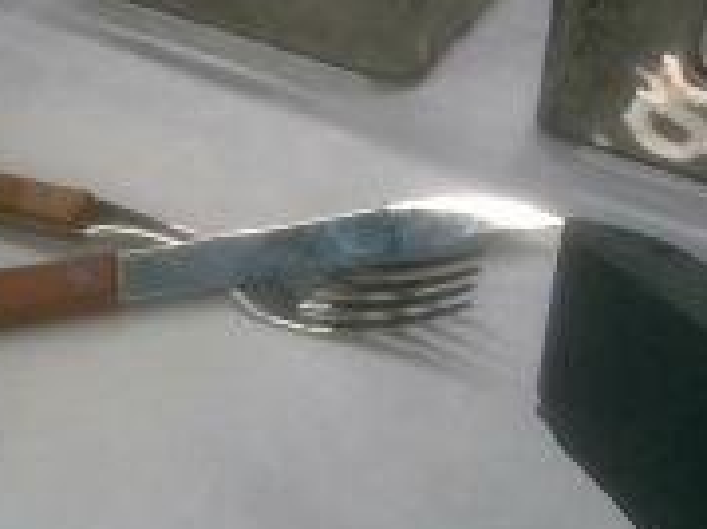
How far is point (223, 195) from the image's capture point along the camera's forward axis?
0.240 meters

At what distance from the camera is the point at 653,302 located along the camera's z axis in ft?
0.292

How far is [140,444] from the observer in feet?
0.617

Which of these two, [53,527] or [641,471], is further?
[53,527]

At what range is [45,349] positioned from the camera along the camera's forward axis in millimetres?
205

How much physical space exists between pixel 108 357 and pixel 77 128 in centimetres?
9.3

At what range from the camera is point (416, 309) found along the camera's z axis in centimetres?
21.2

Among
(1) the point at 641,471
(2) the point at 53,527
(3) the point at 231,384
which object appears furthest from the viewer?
(3) the point at 231,384

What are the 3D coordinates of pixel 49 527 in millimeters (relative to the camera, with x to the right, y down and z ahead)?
(-64, 56, 175)

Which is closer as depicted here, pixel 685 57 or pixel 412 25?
pixel 685 57

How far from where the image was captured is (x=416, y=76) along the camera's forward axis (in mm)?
266

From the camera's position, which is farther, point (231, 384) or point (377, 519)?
point (231, 384)

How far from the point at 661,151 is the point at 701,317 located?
157mm

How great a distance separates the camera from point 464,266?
0.221m

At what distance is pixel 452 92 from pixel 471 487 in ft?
0.416

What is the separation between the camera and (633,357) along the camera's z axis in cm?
9.2

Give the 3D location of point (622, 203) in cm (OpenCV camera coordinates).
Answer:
(6.6, -1.6, 23.4)

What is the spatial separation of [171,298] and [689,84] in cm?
13.2

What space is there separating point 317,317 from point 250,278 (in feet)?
0.064

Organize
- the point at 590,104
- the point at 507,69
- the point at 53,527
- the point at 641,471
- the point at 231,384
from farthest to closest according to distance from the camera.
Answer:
the point at 507,69
the point at 590,104
the point at 231,384
the point at 53,527
the point at 641,471

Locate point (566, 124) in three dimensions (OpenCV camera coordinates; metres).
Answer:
(0.055, -0.037, 0.241)

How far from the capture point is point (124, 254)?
211mm

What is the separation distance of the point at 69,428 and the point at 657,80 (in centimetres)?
16.0
